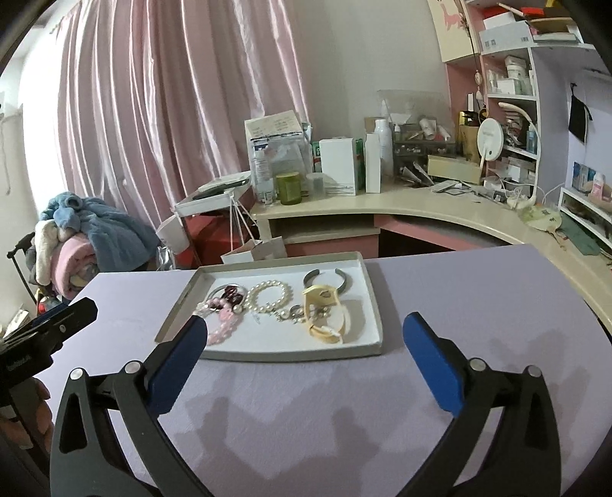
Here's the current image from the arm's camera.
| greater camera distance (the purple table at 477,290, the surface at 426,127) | the surface at 426,127 |
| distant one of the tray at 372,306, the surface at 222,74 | the surface at 222,74 |
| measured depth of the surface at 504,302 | 254 millimeters |
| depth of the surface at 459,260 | 362 millimeters |
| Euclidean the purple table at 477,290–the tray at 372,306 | 179 millimeters |
